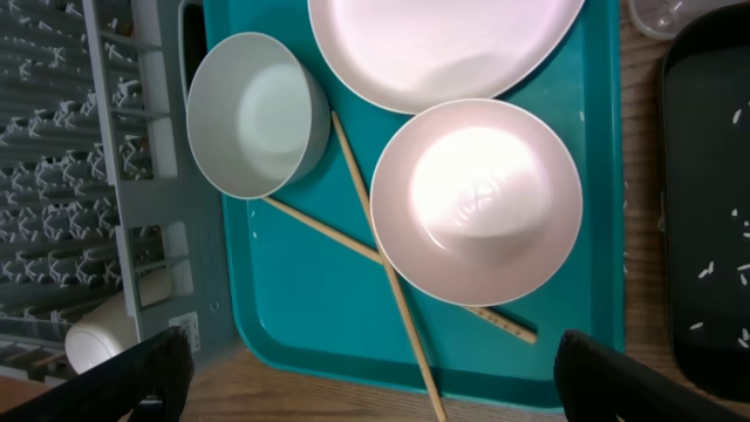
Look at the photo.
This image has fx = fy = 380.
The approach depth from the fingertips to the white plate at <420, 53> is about 0.21 m.
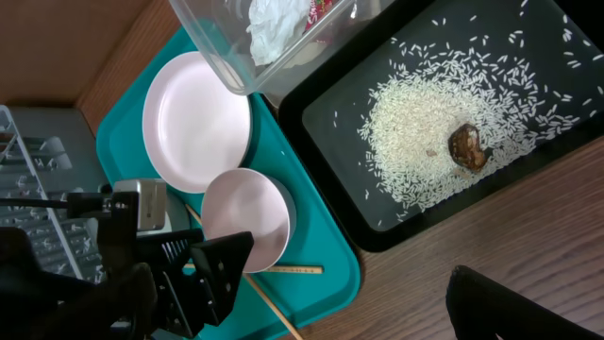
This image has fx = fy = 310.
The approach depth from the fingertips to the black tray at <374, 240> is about 0.19 m.
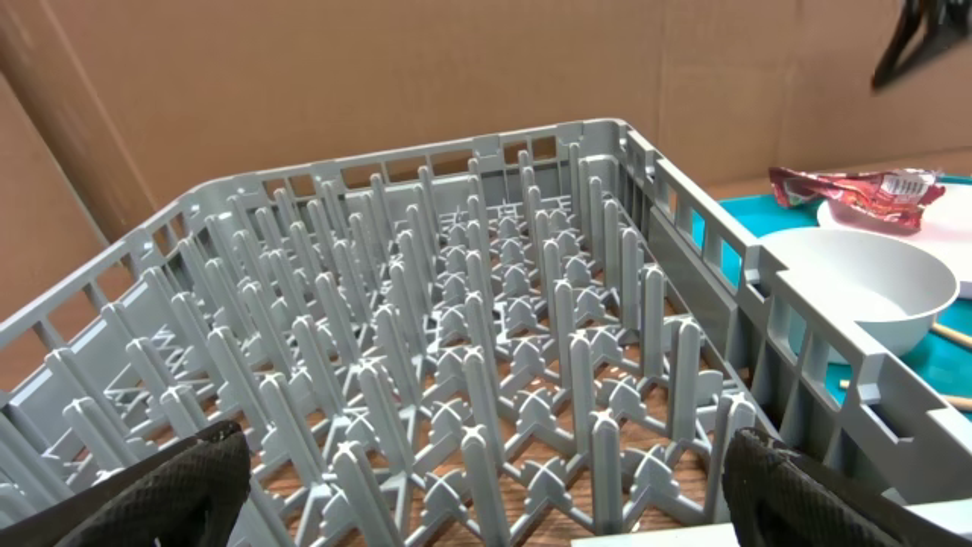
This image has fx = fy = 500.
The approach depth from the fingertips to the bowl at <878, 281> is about 0.25 m.
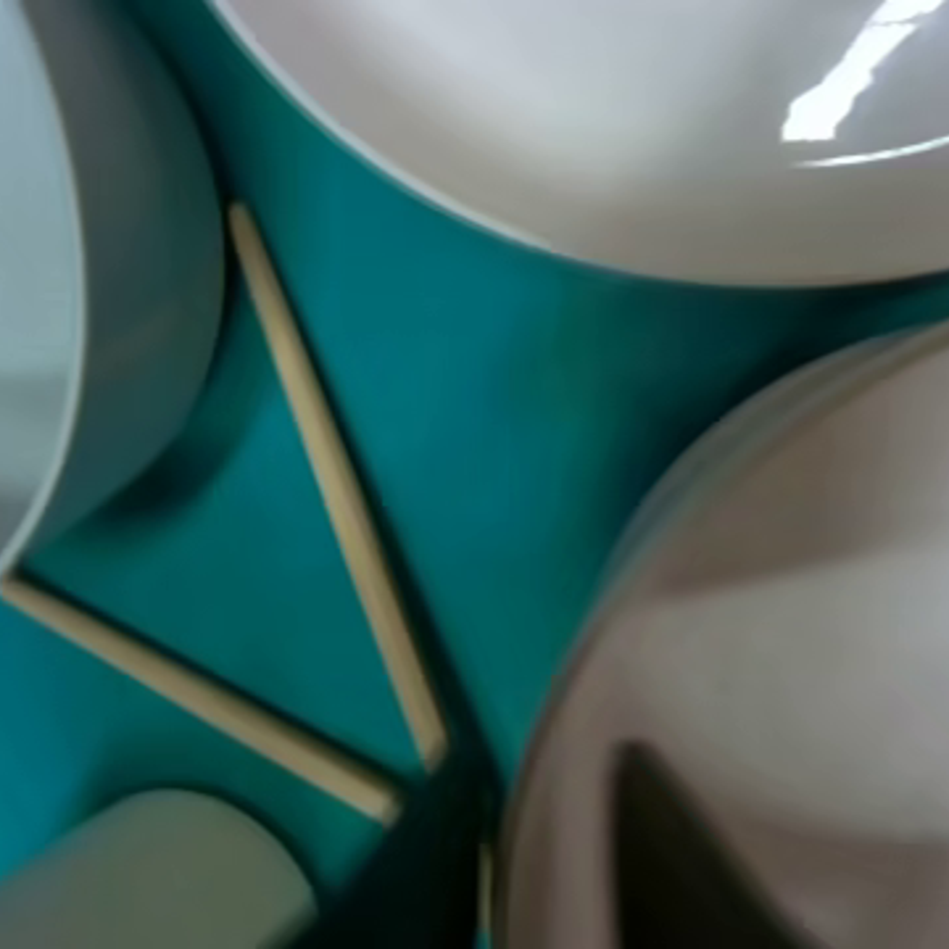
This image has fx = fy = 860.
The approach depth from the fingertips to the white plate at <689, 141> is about 0.06 m.
